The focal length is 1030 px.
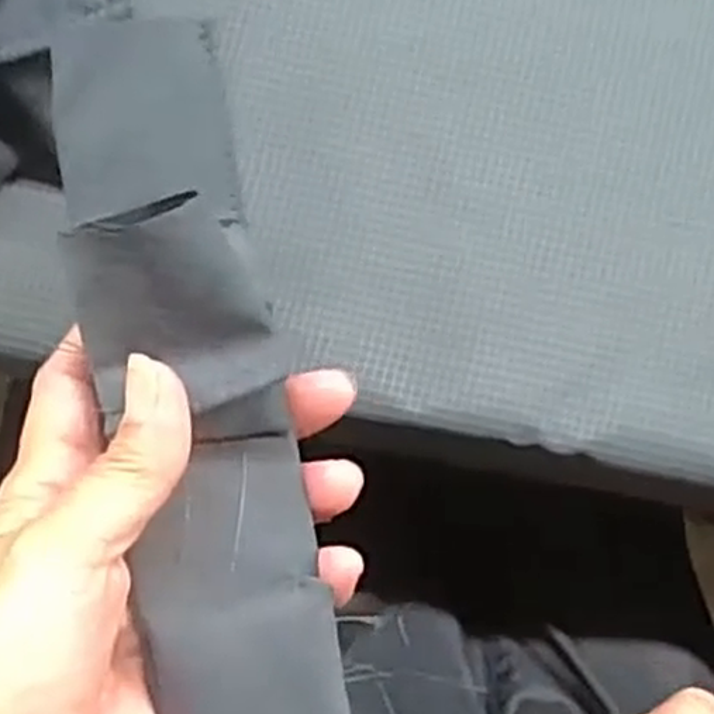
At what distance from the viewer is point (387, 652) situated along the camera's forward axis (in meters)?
0.426

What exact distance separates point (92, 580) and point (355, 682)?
0.236 meters

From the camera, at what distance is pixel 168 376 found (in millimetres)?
236

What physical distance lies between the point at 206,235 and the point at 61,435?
63 mm

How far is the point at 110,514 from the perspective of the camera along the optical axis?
0.218 m

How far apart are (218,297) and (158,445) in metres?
0.037

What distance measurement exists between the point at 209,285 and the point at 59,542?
0.217ft

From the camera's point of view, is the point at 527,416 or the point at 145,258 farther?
the point at 527,416

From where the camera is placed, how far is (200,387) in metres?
0.244

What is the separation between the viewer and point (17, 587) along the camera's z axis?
8.05 inches

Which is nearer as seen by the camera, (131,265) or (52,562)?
(52,562)

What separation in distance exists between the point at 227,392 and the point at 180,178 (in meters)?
0.063

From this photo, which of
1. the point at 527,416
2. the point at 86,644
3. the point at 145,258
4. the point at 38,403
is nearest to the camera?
the point at 86,644

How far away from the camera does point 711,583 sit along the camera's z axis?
1.236 metres

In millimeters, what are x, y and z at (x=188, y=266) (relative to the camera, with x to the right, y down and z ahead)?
(-38, -20, 232)

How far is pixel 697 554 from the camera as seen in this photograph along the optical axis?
4.032 ft

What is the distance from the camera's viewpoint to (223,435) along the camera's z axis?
26.0 centimetres

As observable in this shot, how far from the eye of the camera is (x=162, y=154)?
0.266 meters

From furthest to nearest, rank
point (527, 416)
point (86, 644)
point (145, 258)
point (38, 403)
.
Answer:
point (527, 416) → point (38, 403) → point (145, 258) → point (86, 644)

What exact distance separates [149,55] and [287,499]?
0.387 ft

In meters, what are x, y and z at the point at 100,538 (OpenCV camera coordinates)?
(-0.054, 0.038, 0.215)

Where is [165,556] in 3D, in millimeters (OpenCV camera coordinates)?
(-47, 49, 249)

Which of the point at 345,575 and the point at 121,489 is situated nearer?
the point at 121,489
